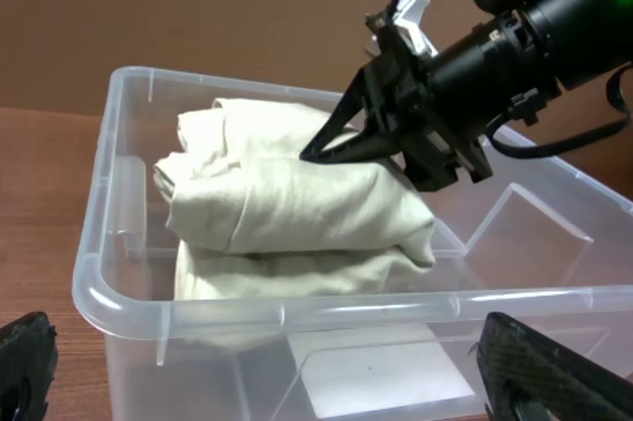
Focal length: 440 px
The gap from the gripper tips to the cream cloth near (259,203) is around 137 mm.
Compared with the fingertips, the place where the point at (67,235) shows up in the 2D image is higher.
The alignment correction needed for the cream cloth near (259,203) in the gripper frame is 5 mm to the left and 40 mm down.
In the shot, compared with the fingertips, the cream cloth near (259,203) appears higher.
